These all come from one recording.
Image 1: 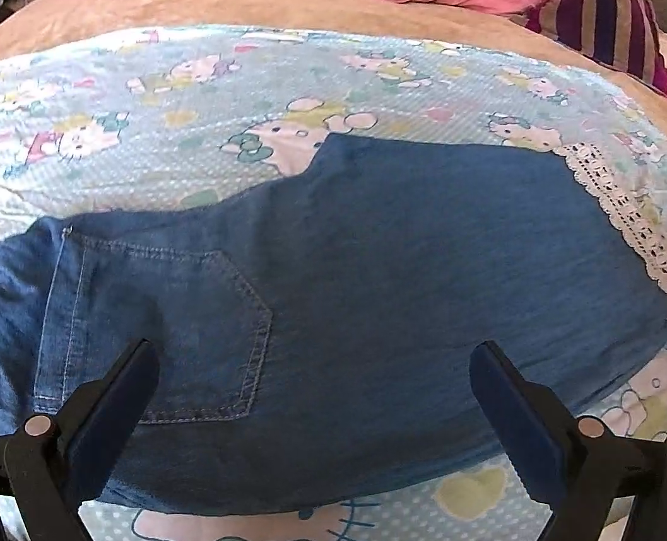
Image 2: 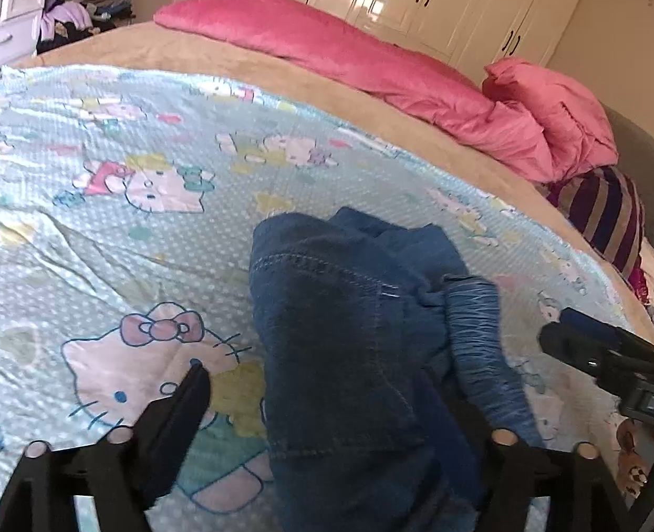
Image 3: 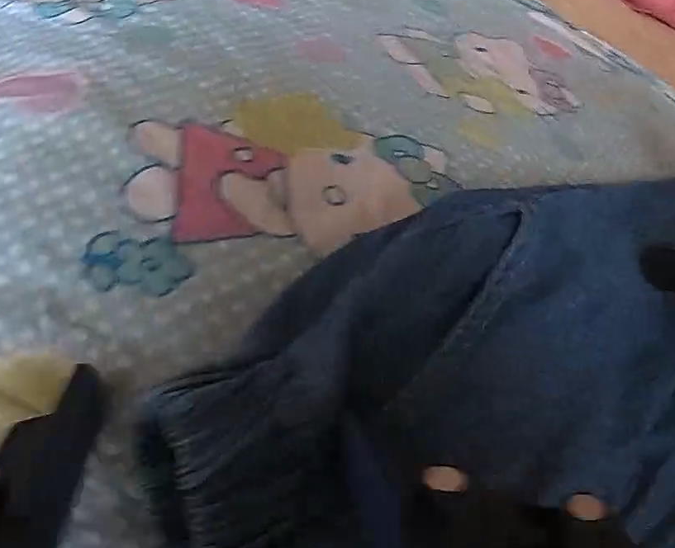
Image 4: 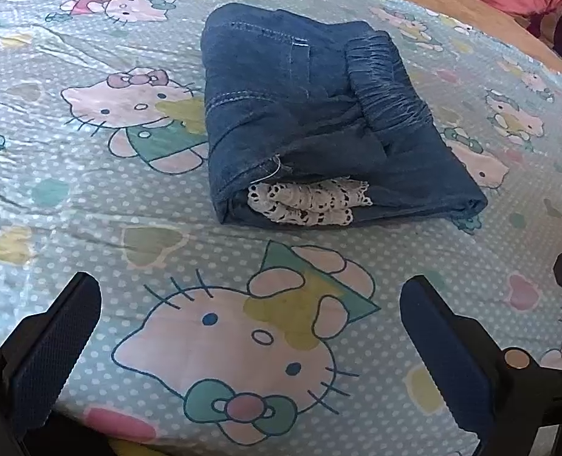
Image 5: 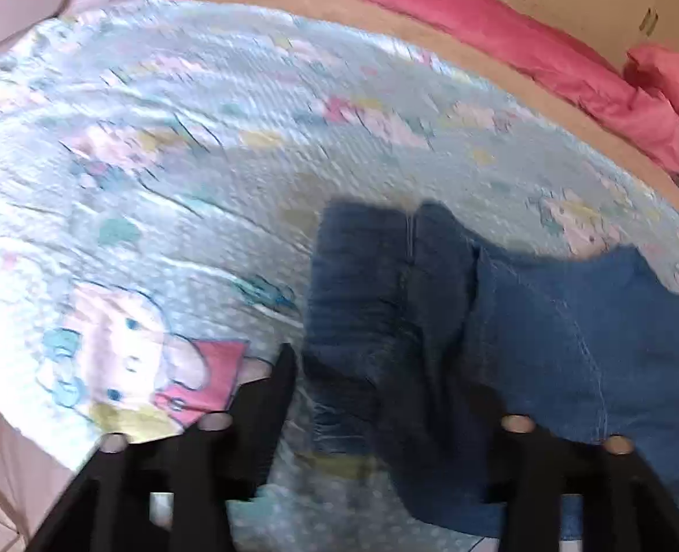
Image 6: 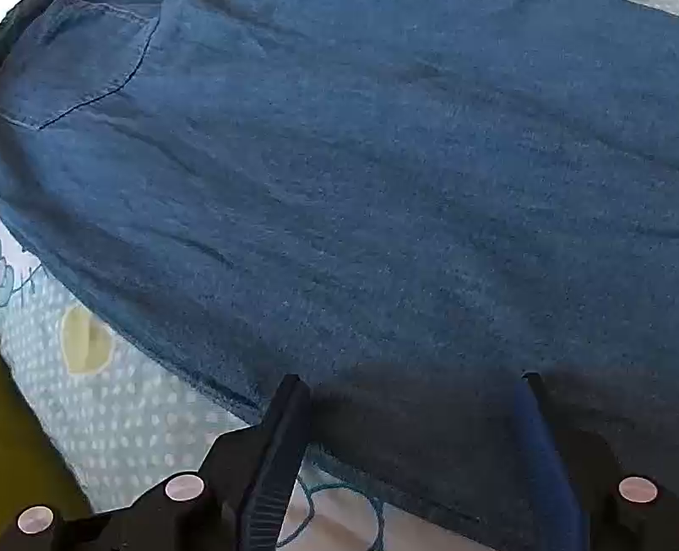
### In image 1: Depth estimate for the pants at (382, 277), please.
22.0 cm

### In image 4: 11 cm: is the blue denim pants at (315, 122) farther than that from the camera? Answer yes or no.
yes

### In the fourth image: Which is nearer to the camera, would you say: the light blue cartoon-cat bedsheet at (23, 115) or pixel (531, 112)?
the light blue cartoon-cat bedsheet at (23, 115)

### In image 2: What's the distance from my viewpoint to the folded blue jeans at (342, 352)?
13.8 cm

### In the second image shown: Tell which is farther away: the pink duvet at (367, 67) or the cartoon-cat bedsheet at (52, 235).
the pink duvet

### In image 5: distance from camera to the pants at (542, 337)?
16.9 cm

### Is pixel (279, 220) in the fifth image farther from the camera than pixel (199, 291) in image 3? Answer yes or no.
yes

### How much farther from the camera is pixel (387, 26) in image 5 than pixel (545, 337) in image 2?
46.9 cm

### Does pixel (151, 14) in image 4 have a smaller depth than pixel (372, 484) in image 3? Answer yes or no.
no

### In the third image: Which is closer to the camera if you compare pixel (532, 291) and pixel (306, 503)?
pixel (306, 503)

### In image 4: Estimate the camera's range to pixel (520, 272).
22.4 cm

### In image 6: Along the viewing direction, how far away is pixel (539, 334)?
12.3 cm

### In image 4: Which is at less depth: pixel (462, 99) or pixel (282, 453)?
pixel (282, 453)

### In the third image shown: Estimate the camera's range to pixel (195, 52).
18.9 cm

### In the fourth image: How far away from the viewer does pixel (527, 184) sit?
29.3 cm

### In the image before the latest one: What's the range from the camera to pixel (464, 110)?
38.8 cm

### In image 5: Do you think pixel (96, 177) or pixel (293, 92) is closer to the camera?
pixel (96, 177)

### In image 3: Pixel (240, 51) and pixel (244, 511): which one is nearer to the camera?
pixel (244, 511)

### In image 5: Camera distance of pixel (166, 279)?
16.0 cm

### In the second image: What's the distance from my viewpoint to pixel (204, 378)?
9.6 cm

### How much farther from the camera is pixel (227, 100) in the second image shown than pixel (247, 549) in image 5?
29.2 cm

